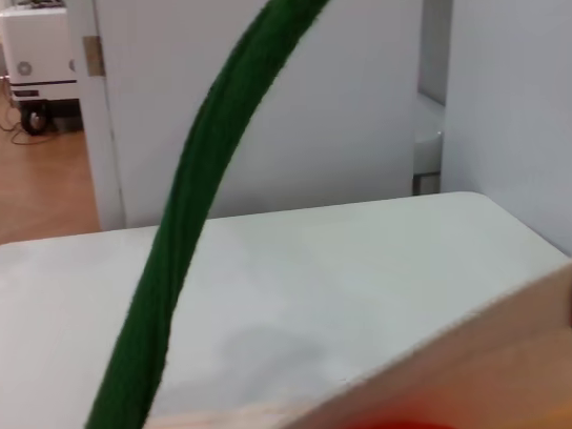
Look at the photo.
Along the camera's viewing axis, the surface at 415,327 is 52.9 centimetres out.
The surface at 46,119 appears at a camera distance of 393.4 centimetres.
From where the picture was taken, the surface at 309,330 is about 53.2 centimetres away.
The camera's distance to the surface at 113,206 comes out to 76.2 centimetres.
